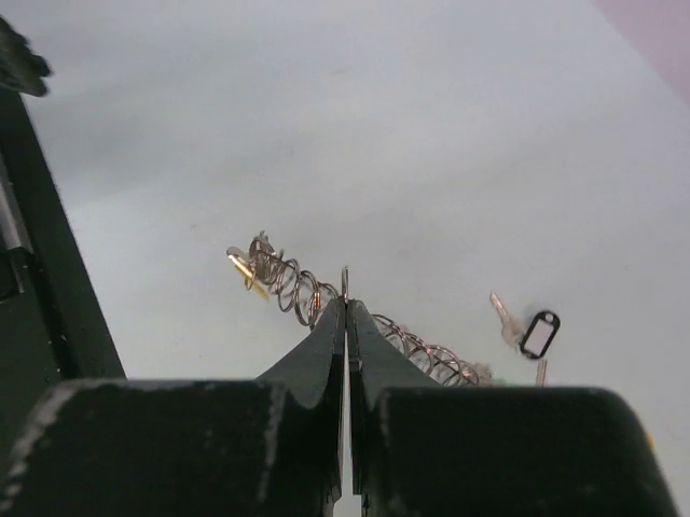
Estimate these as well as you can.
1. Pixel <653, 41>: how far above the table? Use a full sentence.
Measured up from the table, pixel <653, 41> is at 1.0 inches.
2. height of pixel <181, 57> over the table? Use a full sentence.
Measured up from the table, pixel <181, 57> is at 0.0 inches.
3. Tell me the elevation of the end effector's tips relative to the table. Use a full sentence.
The tool tip's height over the table is 8.7 inches.
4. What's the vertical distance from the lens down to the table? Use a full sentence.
The camera is 14.4 inches above the table.
